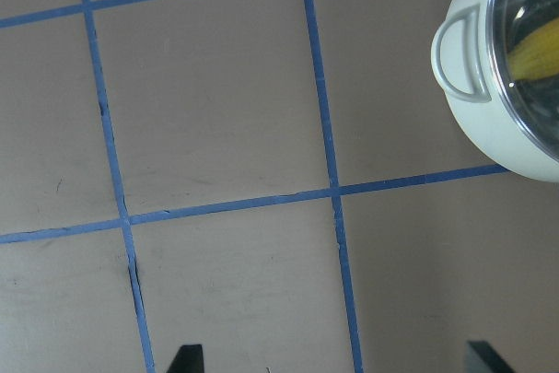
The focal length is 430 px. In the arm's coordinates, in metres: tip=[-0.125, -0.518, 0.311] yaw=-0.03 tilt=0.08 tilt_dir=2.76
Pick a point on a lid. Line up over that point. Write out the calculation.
Lid: pixel (537, 14)
Where the gripper would land: (329, 229)
Gap right in the picture ≈ 0.185 m
Gap up in the picture ≈ 0.205 m
Picture right, in the arm's axes = (cos(yaw), sin(yaw)) = (cos(-0.03), sin(-0.03)) = (1.000, -0.030)
Picture up, in the arm's axes = (-sin(yaw), cos(yaw)) = (0.030, 1.000)
Move = gap right · picture right + gap up · picture up = 0.185 · (1.000, -0.030) + 0.205 · (0.030, 1.000) = (0.191, 0.199) m
Goal = tip + move = (-0.125, -0.518) + (0.191, 0.199) = (0.066, -0.319) m
Length of the move = √(0.191² + 0.199²) = 0.276 m
Lined up already (within 0.02 m)? 0.276 ≥ 0.02, so no
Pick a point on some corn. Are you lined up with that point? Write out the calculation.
Corn: pixel (557, 46)
Where the gripper would land: (329, 229)
Gap right in the picture ≈ 0.189 m
Gap up in the picture ≈ 0.169 m
Picture right, in the arm's axes = (cos(yaw), sin(yaw)) = (cos(-0.03), sin(-0.03)) = (1.000, -0.030)
Picture up, in the arm's axes = (-sin(yaw), cos(yaw)) = (0.030, 1.000)
Move = gap right · picture right + gap up · picture up = 0.189 · (1.000, -0.030) + 0.169 · (0.030, 1.000) = (0.194, 0.163) m
Goal = tip + move = (-0.125, -0.518) + (0.194, 0.163) = (0.069, -0.355) m
Length of the move = √(0.194² + 0.163²) = 0.253 m
Lined up (within 0.02 m)? 0.253 ≥ 0.02, so no
